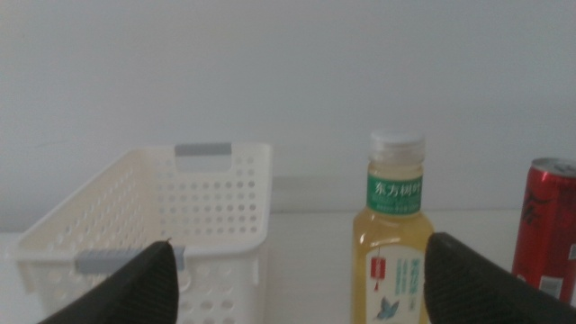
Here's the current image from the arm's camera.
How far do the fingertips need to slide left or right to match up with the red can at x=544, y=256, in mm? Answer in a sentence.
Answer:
The left-right offset of the red can at x=544, y=256 with respect to the end effector is 215 mm right.
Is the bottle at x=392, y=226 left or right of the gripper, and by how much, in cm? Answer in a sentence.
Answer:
Measured sideways from the fingers, the position of the bottle at x=392, y=226 is 7.5 cm right.
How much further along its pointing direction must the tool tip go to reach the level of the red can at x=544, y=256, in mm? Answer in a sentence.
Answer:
The fingertips would draw level with the red can at x=544, y=256 after a forward move of 196 mm.
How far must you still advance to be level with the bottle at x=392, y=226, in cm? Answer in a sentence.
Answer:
The forward offset of the bottle at x=392, y=226 from the gripper's fingertips along the approach axis is 16.8 cm.
